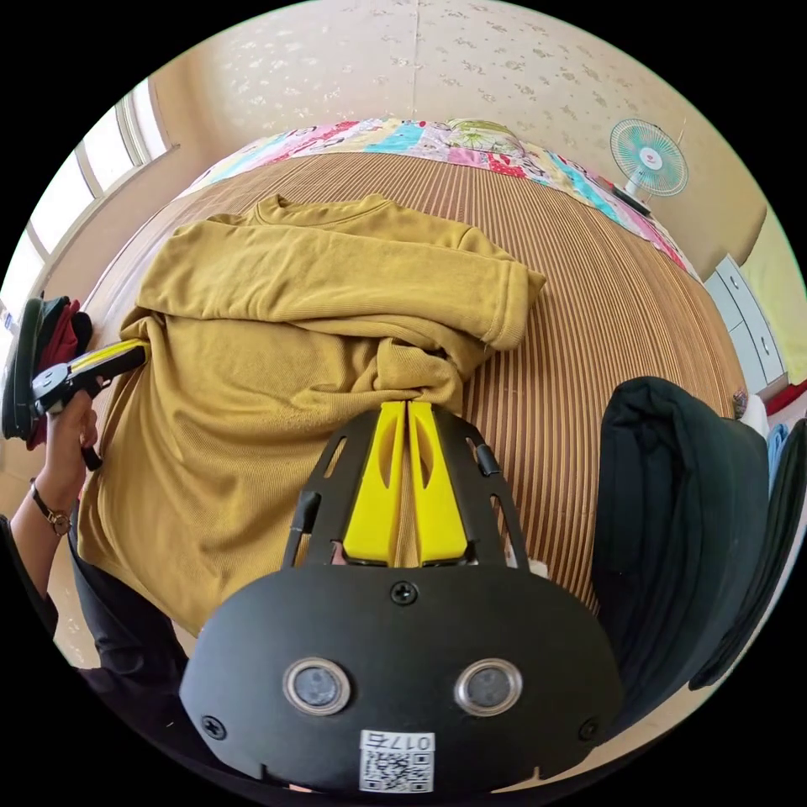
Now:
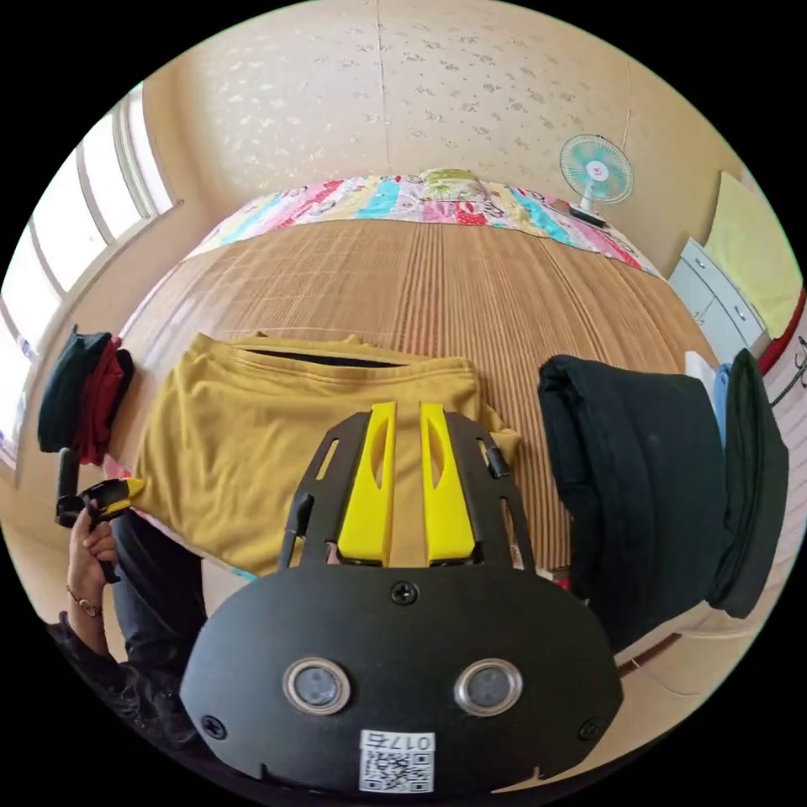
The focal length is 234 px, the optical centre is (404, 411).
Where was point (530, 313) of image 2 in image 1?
[585, 290]
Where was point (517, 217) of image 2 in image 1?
[559, 180]
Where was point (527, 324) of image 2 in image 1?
[582, 305]
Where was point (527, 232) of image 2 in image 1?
[573, 197]
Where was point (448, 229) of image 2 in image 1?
[478, 174]
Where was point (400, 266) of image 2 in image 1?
[411, 202]
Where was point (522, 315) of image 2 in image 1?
[575, 291]
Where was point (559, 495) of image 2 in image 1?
[592, 569]
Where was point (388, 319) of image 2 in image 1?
hidden
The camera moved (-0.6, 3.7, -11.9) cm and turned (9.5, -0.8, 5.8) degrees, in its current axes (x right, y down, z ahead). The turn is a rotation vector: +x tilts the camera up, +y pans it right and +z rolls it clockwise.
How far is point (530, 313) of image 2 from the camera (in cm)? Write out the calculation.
Same point in image 1: (585, 290)
Lens distortion: too large to triangulate
Estimated depth ~ 36.4 cm
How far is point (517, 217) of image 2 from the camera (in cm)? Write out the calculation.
Same point in image 1: (559, 180)
Lens distortion: too large to triangulate
Estimated depth ~ 63.4 cm
